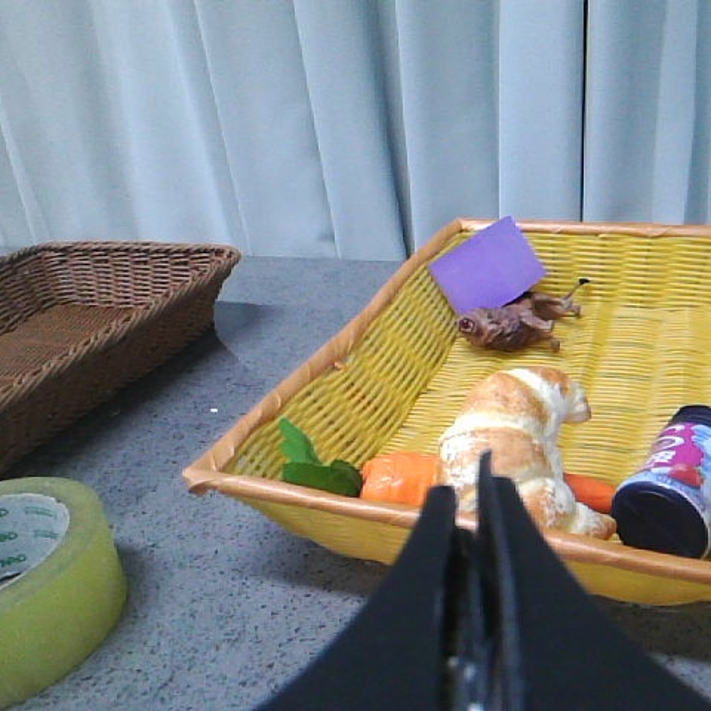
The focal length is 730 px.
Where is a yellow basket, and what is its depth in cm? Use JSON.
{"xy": [698, 314], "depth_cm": 59.4}
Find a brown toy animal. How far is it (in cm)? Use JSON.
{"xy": [511, 326], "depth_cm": 54.3}
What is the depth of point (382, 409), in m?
0.485
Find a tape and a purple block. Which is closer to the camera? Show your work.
Tape: pixel (57, 576), depth ≈ 31.9 cm
Purple block: pixel (495, 265), depth ≈ 56.7 cm
Depths: 31.9 < 56.7
Closer to the camera: tape
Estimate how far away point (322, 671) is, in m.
0.067
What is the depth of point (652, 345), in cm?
56.0
